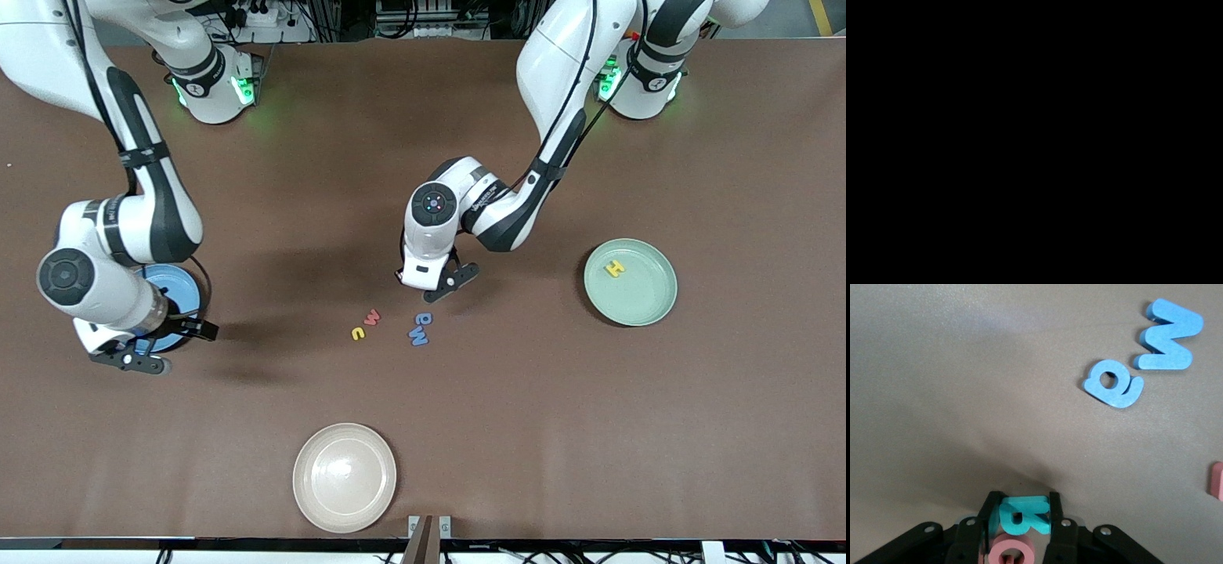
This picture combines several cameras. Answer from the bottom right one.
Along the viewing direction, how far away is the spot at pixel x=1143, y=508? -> 160 mm
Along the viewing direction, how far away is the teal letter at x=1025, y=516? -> 150 mm
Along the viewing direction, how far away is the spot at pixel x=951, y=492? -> 153 mm
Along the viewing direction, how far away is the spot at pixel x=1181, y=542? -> 167 mm
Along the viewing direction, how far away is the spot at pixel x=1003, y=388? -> 139 mm
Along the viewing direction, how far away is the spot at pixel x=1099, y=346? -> 135 mm
